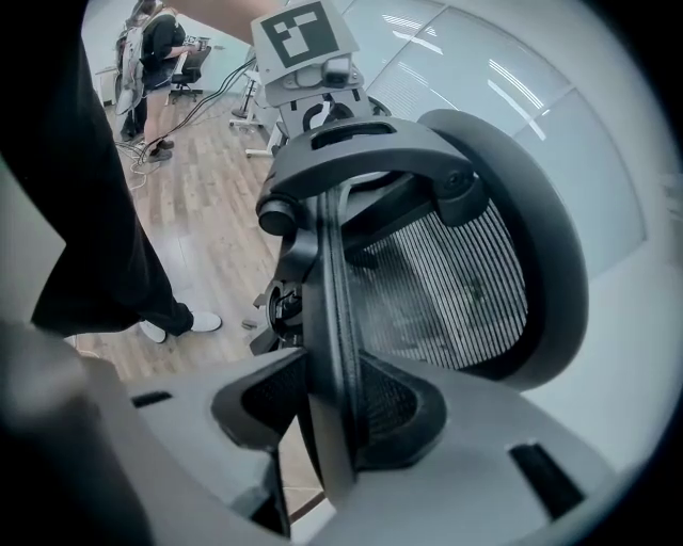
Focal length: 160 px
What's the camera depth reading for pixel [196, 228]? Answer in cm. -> The distance from the camera to pixel [196, 228] comes out to 95.5cm.
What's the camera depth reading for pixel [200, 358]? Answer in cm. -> The distance from the camera to pixel [200, 358] comes out to 67.4cm.
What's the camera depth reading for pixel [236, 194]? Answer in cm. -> The distance from the camera to pixel [236, 194] comes out to 126.8cm.
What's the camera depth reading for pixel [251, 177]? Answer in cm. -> The distance from the camera to pixel [251, 177] comes out to 145.4cm.
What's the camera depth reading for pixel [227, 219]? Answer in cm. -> The distance from the camera to pixel [227, 219] comes out to 113.3cm.
